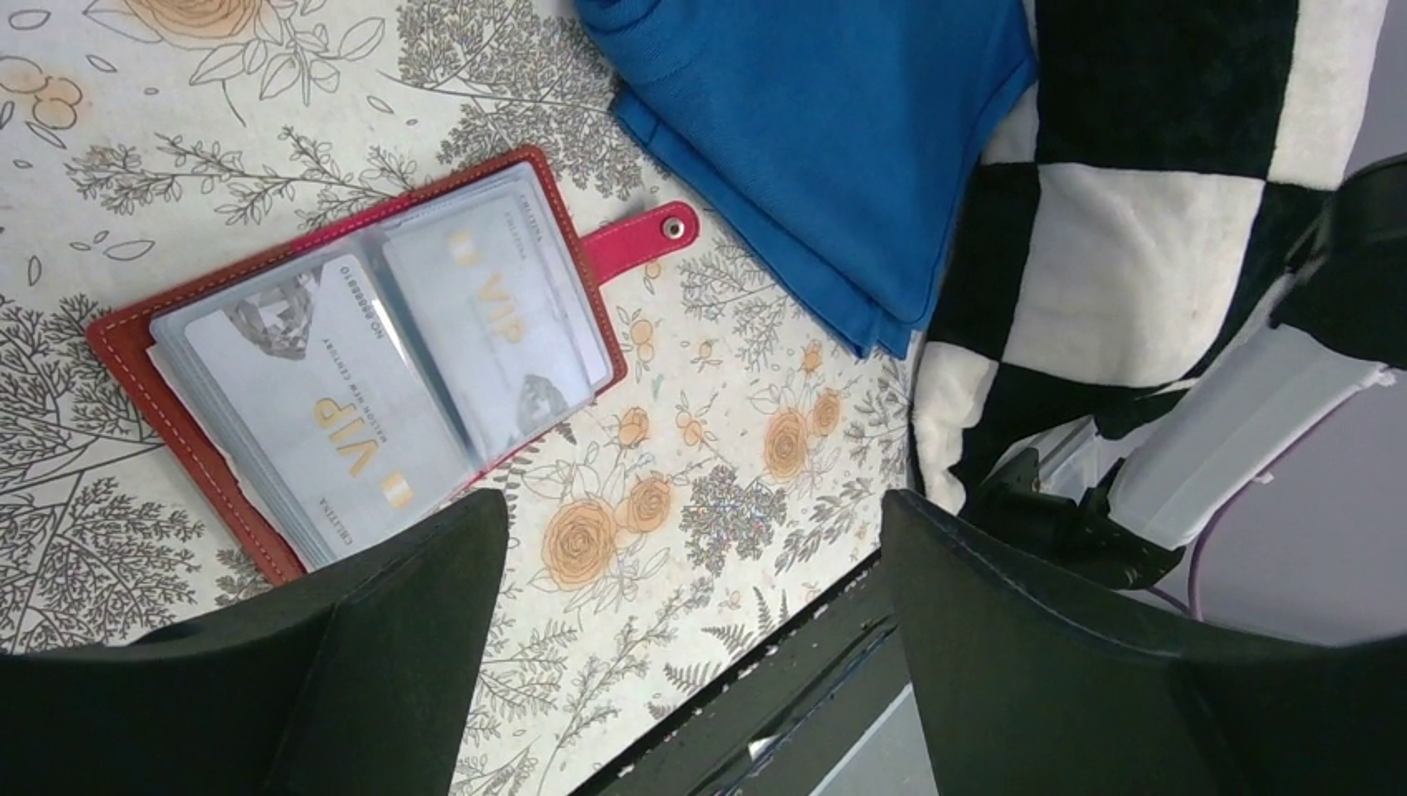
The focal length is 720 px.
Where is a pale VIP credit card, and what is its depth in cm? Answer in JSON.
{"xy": [301, 352], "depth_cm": 21.4}
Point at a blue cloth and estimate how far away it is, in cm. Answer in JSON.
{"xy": [818, 106], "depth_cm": 35.4}
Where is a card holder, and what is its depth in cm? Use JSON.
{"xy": [578, 261], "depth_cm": 29.4}
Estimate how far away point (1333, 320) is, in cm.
33.3
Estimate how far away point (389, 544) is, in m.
0.108
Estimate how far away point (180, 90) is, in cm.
19.9
